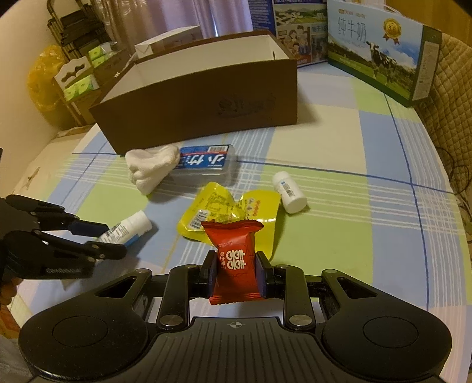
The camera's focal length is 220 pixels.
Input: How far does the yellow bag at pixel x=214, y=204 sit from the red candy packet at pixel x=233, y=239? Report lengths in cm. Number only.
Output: 12.7
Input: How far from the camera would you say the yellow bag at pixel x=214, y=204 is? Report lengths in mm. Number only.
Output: 261
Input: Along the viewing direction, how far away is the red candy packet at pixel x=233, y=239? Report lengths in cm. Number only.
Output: 13.8
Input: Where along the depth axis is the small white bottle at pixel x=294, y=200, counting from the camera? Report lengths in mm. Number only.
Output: 231
